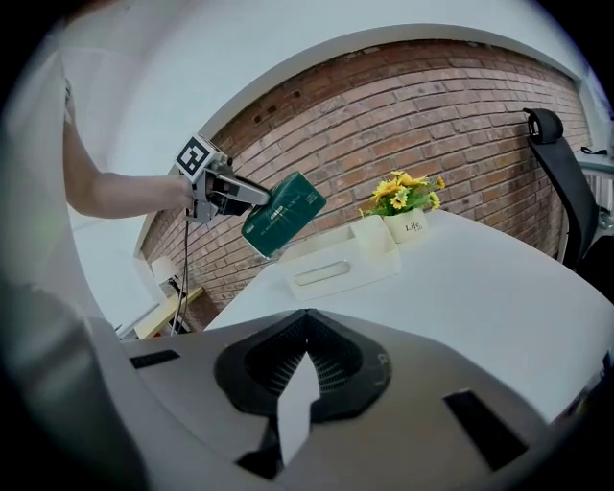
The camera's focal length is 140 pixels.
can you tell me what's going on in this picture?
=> someone's arm is next to a second gripper with a square black and white marker, which is holding a dark green item over a white container on a white table, with a brick wall behind.
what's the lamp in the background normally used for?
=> it's normally used to light up a room.
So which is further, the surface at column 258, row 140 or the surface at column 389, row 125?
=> surface at column 258, row 140
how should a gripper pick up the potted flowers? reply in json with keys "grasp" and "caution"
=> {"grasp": "hold the pot by its sides and keep it upright", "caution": "avoid squeezing the petals or stems"}
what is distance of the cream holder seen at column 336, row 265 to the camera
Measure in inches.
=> 10.9
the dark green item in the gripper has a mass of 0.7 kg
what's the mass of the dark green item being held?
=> the dark green item has a mass of 0.7 kg.
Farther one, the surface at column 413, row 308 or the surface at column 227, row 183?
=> surface at column 227, row 183
